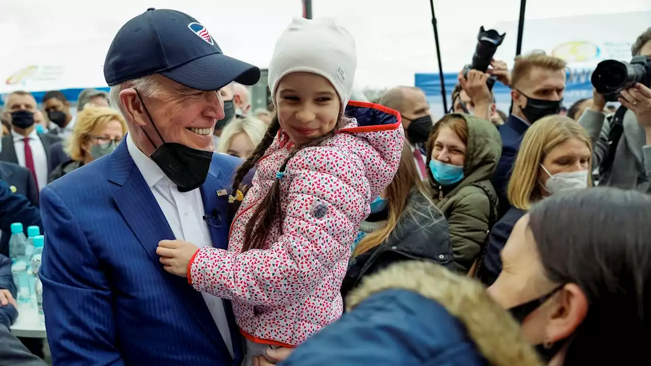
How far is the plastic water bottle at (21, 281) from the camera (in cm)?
255.3
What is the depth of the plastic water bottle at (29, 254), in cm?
270.9
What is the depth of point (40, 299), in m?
2.36
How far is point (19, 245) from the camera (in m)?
2.85
